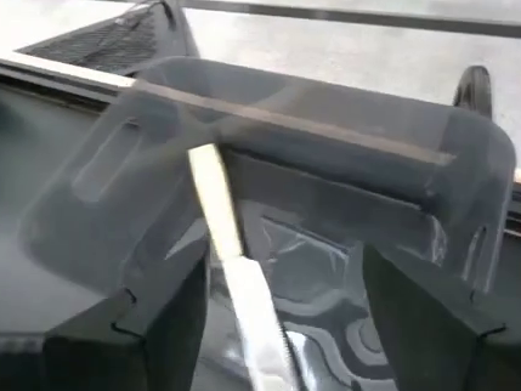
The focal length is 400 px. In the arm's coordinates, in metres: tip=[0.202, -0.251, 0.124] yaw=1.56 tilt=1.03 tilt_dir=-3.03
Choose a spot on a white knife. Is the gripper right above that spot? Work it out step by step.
White knife: pixel (225, 236)
Where the gripper would land: (318, 367)
Offset right in the image ≈ -0.047 m
Offset up in the image ≈ 0.070 m
Image right, in the arm's axes = (cos(yaw), sin(yaw)) = (cos(1.56), sin(1.56)) = (0.011, 1.000)
Image up, in the arm's axes = (-sin(yaw), cos(yaw)) = (-1.000, 0.011)
Move = offset right × image right + offset up × image up = -0.047 × (0.011, 1.000) + 0.070 × (-1.000, 0.011) = (-0.071, -0.046) m
New position = tip + move = (0.202, -0.251) + (-0.071, -0.046) = (0.131, -0.297) m
Distance to move = √((-0.071)² + (-0.046)²) = 0.085 m
Lined up (within 0.02 m)? 0.085 ≥ 0.02, so no
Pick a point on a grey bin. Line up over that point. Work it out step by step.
Grey bin: pixel (366, 162)
Where the gripper would land: (318, 367)
Offset right in the image ≈ 0.041 m
Offset up in the image ≈ 0.109 m
Image right, in the arm's axes = (cos(yaw), sin(yaw)) = (cos(1.56), sin(1.56)) = (0.011, 1.000)
Image up, in the arm's axes = (-sin(yaw), cos(yaw)) = (-1.000, 0.011)
Move = offset right × image right + offset up × image up = 0.041 × (0.011, 1.000) + 0.109 × (-1.000, 0.011) = (-0.109, 0.042) m
New position = tip + move = (0.202, -0.251) + (-0.109, 0.042) = (0.093, -0.209) m
Distance to move = √((-0.109)² + 0.042²) = 0.117 m
Lined up before moving (within 0.02 m)? 0.117 ≥ 0.02, so no
